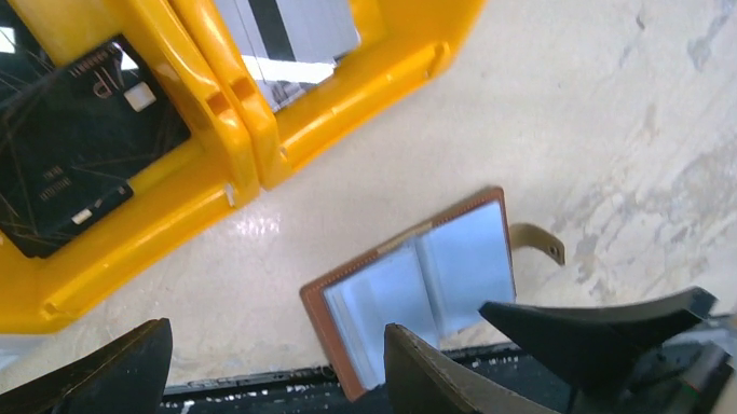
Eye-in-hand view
axial distance tip to the brown card holder seen at <527, 234> ... 6.5 inches
left or right the brown card holder seen at <527, 234> ... Right
the pale grey credit card seen at <291, 28> distance from fingertips ... 5.9 inches
